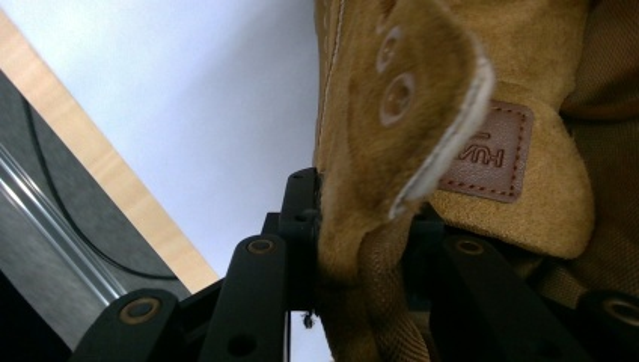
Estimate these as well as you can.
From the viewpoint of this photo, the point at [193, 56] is 192 millimeters away.
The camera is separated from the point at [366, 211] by 64 millimeters.
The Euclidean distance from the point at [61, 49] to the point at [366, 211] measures 224 millimeters.
